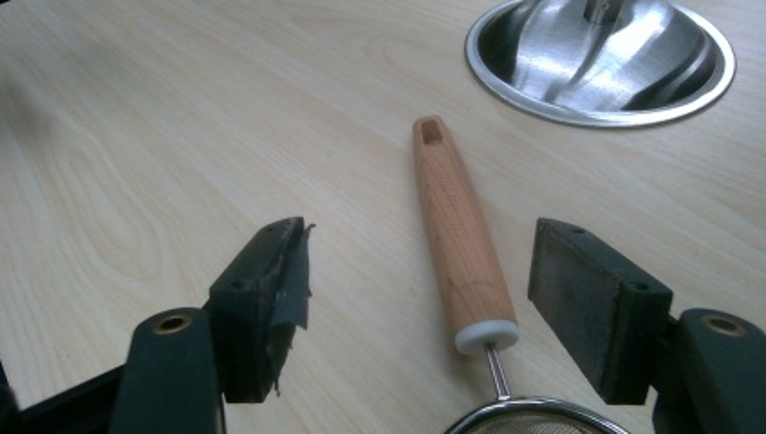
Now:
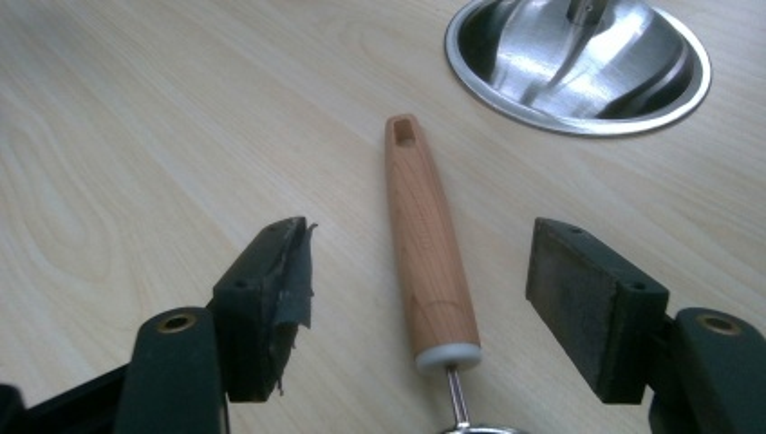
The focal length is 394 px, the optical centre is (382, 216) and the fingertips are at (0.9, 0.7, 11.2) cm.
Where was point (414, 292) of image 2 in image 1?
[450, 274]
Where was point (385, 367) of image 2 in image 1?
[424, 352]
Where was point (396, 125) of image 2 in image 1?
[423, 126]
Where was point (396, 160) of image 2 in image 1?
[425, 157]
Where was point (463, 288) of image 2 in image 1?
[497, 270]
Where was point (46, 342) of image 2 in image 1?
[106, 336]
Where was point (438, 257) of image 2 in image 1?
[471, 242]
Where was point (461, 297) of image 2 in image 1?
[496, 278]
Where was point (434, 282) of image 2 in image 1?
[469, 265]
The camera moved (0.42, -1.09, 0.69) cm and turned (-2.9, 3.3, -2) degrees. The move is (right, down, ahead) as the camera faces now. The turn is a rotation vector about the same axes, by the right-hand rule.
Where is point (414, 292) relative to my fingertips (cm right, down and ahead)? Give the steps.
Match in image 1: (450, 274)
Lens distortion: small
With the camera's turn undone = (450, 274) rotated by (2.9, -3.3, 2) degrees = (425, 255)
Shift in y = 255 - 292 = -37 px
Pixels from centre = 255 - 216 = 39 px
Depth = (focal length · move down - pixels from centre · move ahead) / shift = (394 · (-1.09) - 39 · 0.69) / (-37) = (-429.46 - 26.91) / (-37) = -456.37 / (-37) = 12.3 cm
Right of the camera = (x - centre x) · depth / focal length = (414 - 382) · 12.3 / 394 = 1.0 cm
Down from the camera = (y - centre y) · depth / focal length = (292 - 216) · 12.3 / 394 = 2.4 cm
From the fingertips = (right, down, depth) - fingertips = (1.0, 2.4, 12.3) - (0.9, 0.7, 11.2) = (0.1, 1.7, 1.1) cm
Would the fingertips close on that exact spot? no
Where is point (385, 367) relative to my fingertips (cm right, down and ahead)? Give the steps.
Match in image 1: (424, 352)
Lens distortion: small
With the camera's turn undone = (424, 352) rotated by (2.9, -3.3, 2) degrees = (396, 330)
Shift in y = 330 - 367 = -37 px
Pixels from centre = 330 - 216 = 114 px
Depth = (focal length · move down - pixels from centre · move ahead) / shift = (394 · (-1.09) - 114 · 0.69) / (-37) = (-429.46 - 78.66) / (-37) = -508.12 / (-37) = 13.7 cm
Right of the camera = (x - centre x) · depth / focal length = (385 - 382) · 13.7 / 394 = 0.1 cm
Down from the camera = (y - centre y) · depth / focal length = (367 - 216) · 13.7 / 394 = 5.3 cm
From the fingertips = (right, down, depth) - fingertips = (0.1, 5.3, 13.7) - (0.9, 0.7, 11.2) = (-0.8, 4.6, 2.5) cm
Would the fingertips close on that exact spot? no
